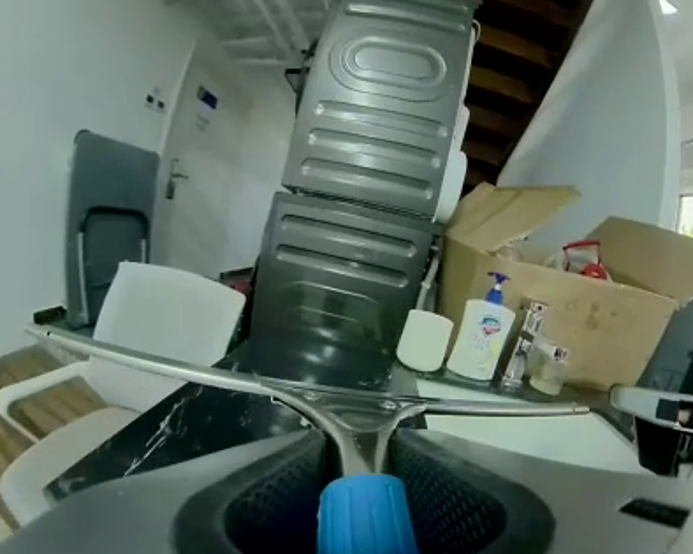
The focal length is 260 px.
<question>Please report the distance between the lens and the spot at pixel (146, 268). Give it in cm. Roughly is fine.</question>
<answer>roughly 67 centimeters</answer>
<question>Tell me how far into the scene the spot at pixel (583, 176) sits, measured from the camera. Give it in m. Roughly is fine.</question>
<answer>roughly 1.14 meters</answer>
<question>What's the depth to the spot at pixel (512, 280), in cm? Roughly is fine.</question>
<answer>roughly 50 centimeters</answer>
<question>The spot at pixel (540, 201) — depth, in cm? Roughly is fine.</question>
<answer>roughly 54 centimeters</answer>
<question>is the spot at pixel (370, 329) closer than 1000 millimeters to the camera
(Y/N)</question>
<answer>Y</answer>
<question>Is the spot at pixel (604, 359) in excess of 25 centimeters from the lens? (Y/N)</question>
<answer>Y</answer>
